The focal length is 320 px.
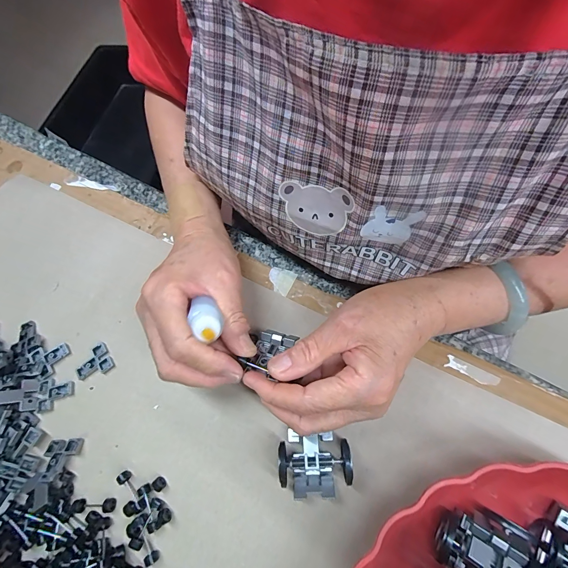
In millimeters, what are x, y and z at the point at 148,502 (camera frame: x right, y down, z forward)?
(-96, 155, 228)

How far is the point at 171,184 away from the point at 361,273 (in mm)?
188

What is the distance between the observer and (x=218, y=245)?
0.799ft

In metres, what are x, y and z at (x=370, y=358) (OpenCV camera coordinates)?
(0.052, 0.045, 0.191)

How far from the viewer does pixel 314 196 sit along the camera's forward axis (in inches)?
8.52

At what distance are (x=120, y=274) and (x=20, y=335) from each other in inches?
3.98

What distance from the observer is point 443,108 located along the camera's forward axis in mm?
149

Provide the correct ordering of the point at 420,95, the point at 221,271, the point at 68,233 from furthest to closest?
the point at 68,233 > the point at 221,271 > the point at 420,95

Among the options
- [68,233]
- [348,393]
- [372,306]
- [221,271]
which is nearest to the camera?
[348,393]

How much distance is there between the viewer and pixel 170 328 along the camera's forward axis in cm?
19.9

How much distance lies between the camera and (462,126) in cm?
15.7

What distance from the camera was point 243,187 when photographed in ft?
0.782

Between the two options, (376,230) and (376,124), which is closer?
(376,124)

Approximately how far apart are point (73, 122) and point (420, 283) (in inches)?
33.06

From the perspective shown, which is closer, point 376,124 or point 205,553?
point 376,124

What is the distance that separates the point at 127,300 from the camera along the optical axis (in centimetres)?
30.6

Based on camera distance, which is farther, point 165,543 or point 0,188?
point 0,188

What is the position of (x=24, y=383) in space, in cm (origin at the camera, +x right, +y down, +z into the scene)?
(-22.3, 8.5, 27.4)

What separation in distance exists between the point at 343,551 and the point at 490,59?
28.2cm

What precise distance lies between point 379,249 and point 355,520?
186 mm

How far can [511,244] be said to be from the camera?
19.2 cm

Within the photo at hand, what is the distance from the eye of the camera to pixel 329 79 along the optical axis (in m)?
0.153

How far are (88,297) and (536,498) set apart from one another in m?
0.386
